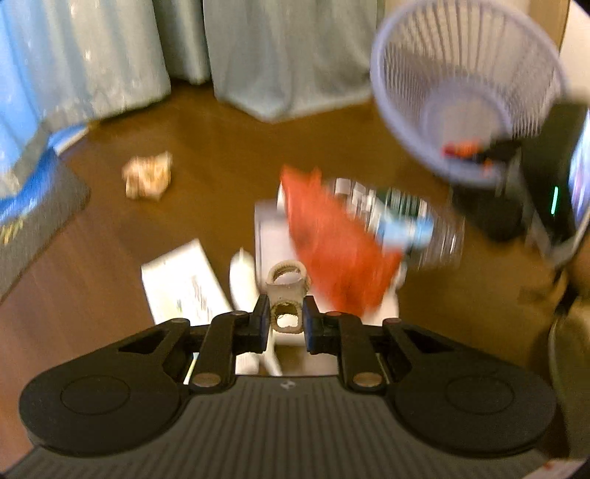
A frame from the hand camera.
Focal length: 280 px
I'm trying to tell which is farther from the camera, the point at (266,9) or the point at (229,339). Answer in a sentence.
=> From the camera's viewpoint, the farther of the point at (266,9) and the point at (229,339) is the point at (266,9).
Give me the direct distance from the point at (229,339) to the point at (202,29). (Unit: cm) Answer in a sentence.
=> Measured point to point, the point at (229,339) and the point at (202,29) are 61.3 centimetres apart.
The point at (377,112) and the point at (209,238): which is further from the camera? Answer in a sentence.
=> In this photo, of the point at (377,112) and the point at (209,238), the more distant one is the point at (377,112).
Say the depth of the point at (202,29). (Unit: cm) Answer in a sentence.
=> The picture puts the point at (202,29) at a depth of 43.3 centimetres.
